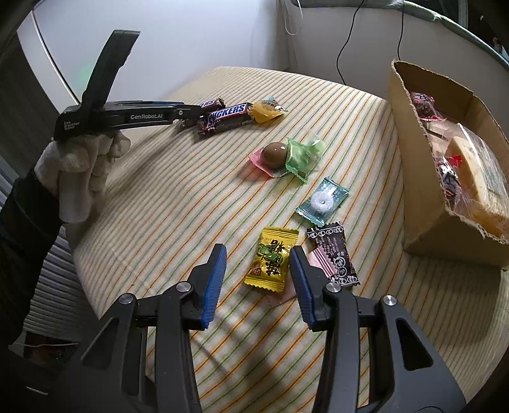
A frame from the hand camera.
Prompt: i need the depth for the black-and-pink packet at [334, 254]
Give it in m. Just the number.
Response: 0.119

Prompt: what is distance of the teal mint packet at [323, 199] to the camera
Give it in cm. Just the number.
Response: 14.7

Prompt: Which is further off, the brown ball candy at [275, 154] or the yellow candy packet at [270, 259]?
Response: brown ball candy

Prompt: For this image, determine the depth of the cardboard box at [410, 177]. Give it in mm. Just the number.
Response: 124

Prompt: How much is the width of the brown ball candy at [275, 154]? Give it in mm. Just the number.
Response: 24

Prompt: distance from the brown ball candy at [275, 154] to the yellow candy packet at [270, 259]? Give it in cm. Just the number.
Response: 9.2

